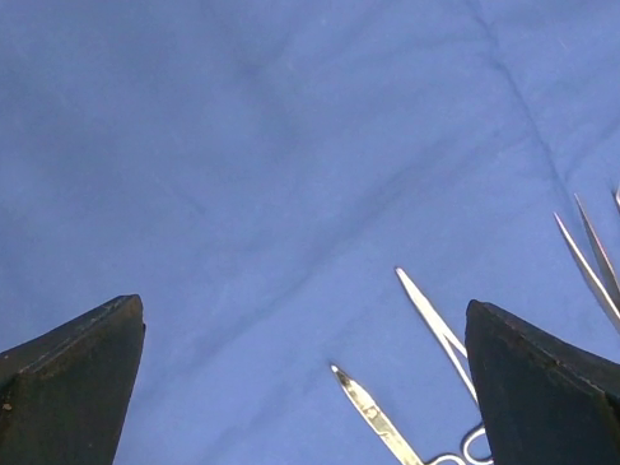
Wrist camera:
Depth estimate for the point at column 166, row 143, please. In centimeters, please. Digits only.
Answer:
25.9
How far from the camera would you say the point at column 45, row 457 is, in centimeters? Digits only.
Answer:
9.4
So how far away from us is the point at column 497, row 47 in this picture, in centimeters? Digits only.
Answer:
27.2
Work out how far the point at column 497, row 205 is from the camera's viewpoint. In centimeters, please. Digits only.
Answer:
30.0
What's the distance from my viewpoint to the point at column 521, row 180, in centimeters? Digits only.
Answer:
29.8
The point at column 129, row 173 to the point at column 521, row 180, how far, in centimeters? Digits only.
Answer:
20.3
